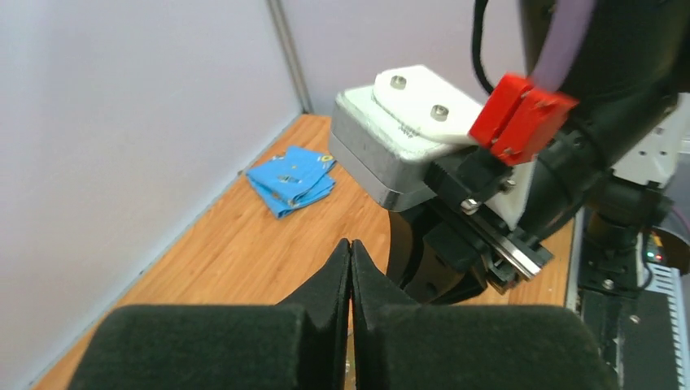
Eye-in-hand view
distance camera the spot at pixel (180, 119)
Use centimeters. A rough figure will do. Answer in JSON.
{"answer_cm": 72}
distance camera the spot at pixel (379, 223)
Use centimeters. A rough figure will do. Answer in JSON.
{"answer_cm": 66}
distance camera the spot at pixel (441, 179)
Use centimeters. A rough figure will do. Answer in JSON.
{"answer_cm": 11}
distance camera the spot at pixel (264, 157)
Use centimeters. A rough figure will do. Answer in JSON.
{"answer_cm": 91}
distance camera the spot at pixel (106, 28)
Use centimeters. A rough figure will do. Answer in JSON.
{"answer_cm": 58}
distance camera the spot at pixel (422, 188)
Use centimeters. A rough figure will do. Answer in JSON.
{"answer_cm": 12}
